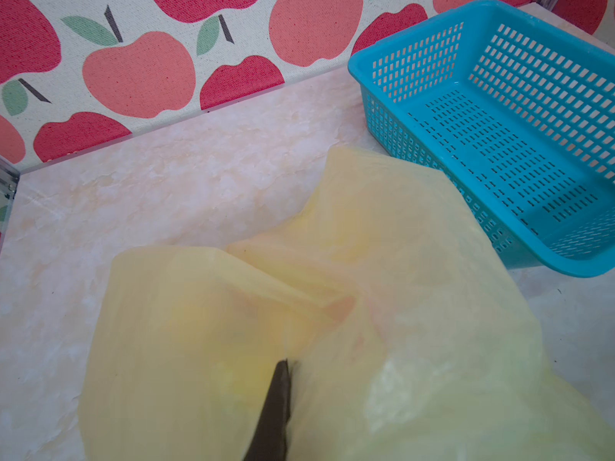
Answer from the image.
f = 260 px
The 3D distance between the point at column 474, row 205 and the basket @ column 417, row 35 comes to 26.7 centimeters.
The vector from the point at column 588, row 383 to the table @ column 165, row 180 has a length of 58.7 centimeters.
Looking through the camera, the table @ column 165, row 180 is about 42.9 centimeters away.
The distance between the lens and the basket @ column 417, row 35 is 39.0 centimeters.
The point at column 495, row 128 appears at a camera distance of 42.9 centimeters.
